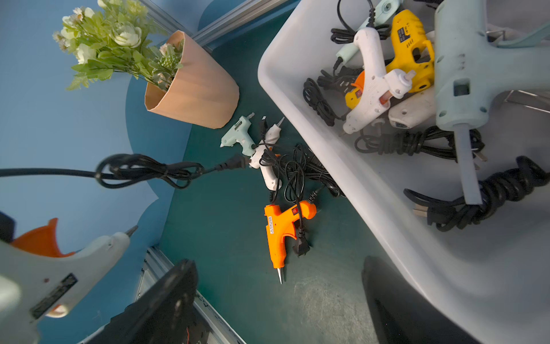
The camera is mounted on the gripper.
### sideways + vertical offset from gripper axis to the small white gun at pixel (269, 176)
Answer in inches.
0.6 inches left; 4.3 inches down.

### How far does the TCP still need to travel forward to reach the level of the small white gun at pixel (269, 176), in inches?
10.9 inches.

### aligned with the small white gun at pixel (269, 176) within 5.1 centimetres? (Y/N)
N.

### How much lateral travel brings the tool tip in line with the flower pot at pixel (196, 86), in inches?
7.1 inches left.

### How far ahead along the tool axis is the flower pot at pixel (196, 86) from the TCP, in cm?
39.9 centimetres.

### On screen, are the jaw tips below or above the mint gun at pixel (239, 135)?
Below.

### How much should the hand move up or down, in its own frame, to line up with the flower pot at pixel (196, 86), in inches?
1.5 inches up.

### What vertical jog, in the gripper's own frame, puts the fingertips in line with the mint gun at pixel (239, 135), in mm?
68 millimetres down.

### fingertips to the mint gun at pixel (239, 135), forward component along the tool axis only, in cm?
38.9 centimetres.

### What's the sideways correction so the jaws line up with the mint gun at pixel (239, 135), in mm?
92 millimetres left.

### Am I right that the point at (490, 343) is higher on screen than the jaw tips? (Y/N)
N.

